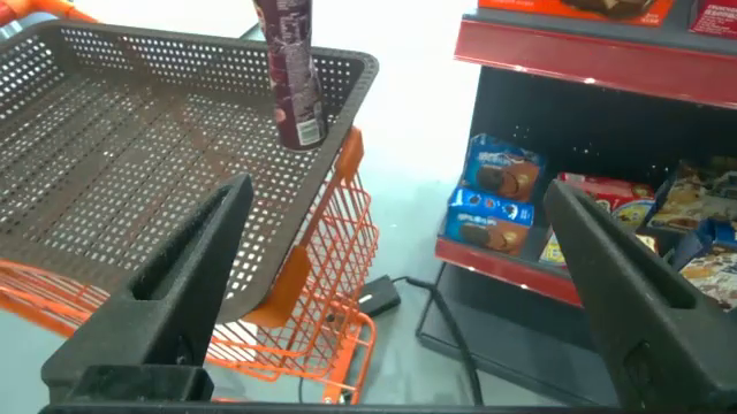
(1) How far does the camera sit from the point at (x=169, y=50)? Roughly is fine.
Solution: 52 cm.
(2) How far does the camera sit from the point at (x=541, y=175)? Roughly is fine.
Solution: 64 cm.
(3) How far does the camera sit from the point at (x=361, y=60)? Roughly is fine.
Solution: 45 cm.
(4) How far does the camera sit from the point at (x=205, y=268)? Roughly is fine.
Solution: 9 cm.
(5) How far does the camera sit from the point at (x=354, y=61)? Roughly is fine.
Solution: 46 cm.
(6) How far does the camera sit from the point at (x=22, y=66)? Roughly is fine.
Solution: 54 cm.
